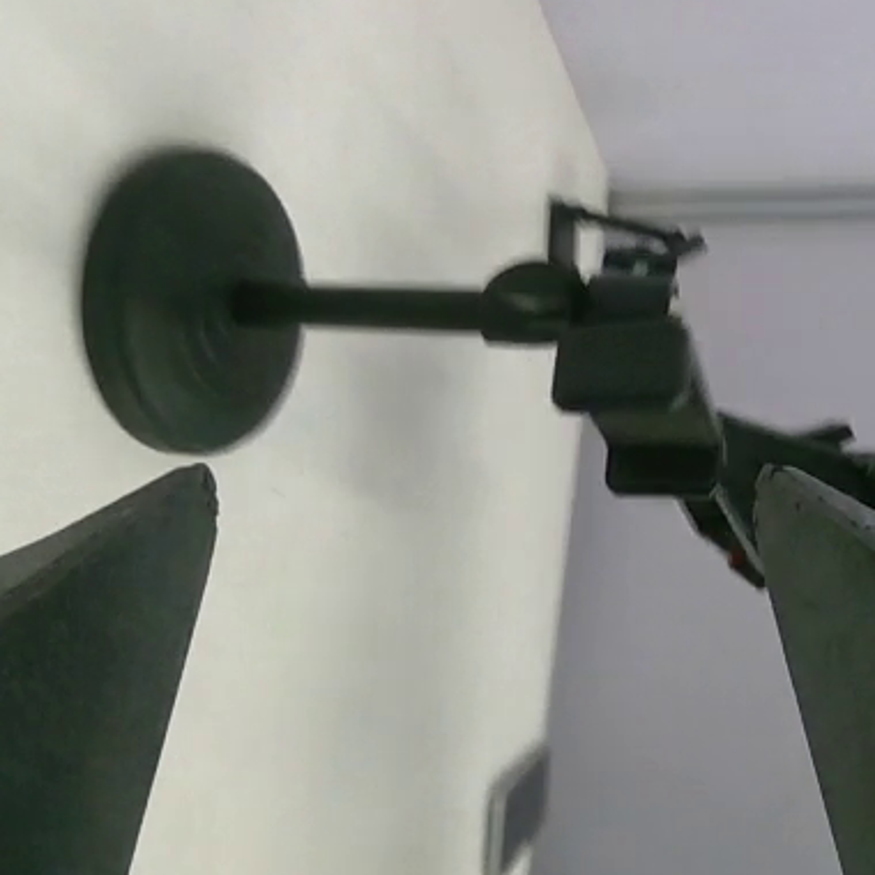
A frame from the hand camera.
How far away from the fingertips is the round black disc at pixel [189, 226]? A rough figure will do. -> Looks like 8 inches.
